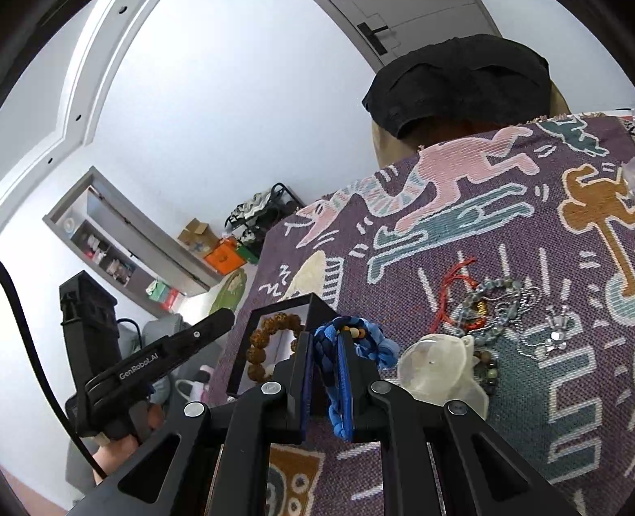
> From where this photo was taken, how far away is pixel (284, 191)?
(1) 141 inches
(2) 74 inches
(2)
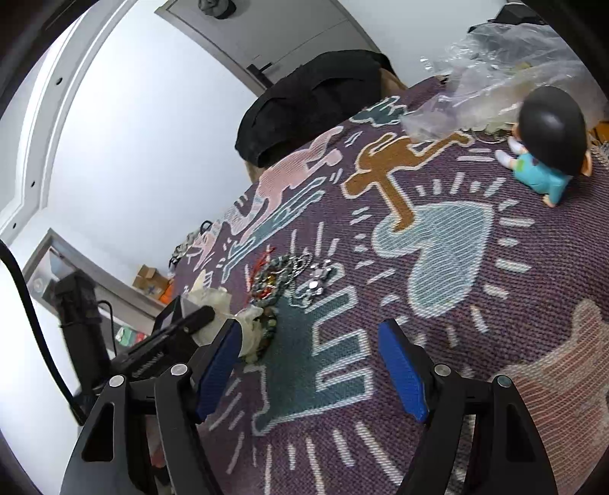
> From where this photo was taken, how far away is pixel (136, 196)?
(1) 64 inches
(2) 41 inches
(1)
